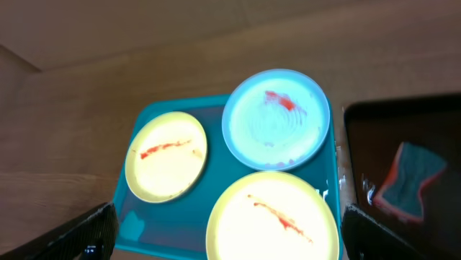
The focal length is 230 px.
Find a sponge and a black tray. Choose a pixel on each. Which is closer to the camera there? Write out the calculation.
Sponge: at (410, 180), depth ≈ 29.8 cm
Black tray: at (367, 144), depth ≈ 35.8 cm
Compare the depths: 29.8 < 35.8
Answer: sponge
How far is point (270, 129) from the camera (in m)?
0.42
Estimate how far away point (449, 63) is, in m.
0.37
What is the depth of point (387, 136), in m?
0.35
